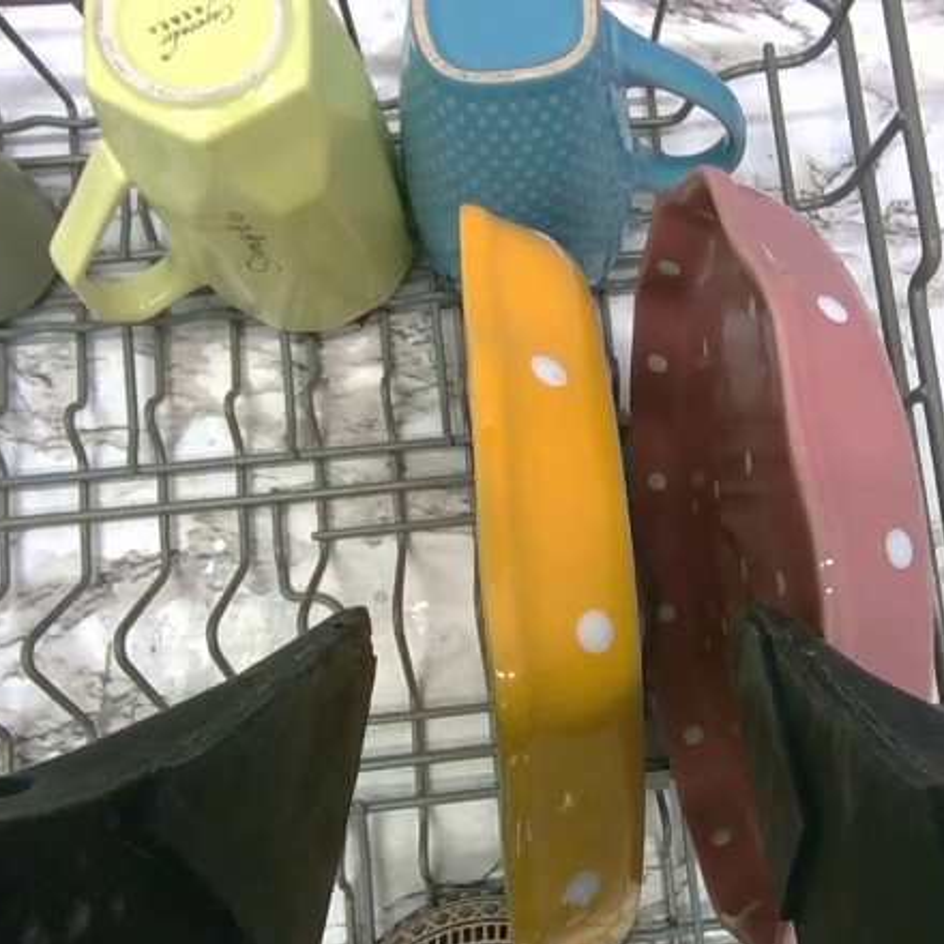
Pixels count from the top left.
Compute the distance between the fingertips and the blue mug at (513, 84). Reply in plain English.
Estimated at 6.1 inches.
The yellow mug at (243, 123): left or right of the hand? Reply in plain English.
Left!
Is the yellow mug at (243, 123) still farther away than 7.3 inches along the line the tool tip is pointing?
no
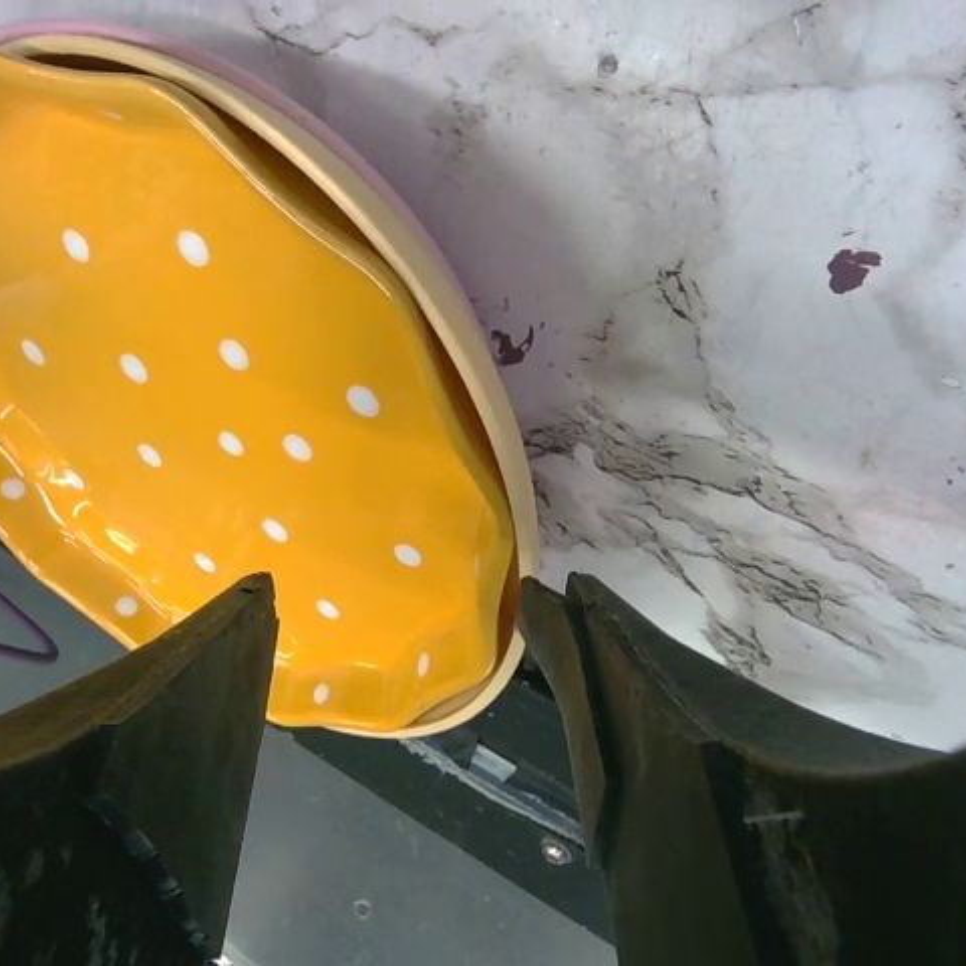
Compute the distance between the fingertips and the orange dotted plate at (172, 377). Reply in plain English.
Estimated at 4.1 inches.
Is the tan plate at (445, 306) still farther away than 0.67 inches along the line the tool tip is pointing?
yes
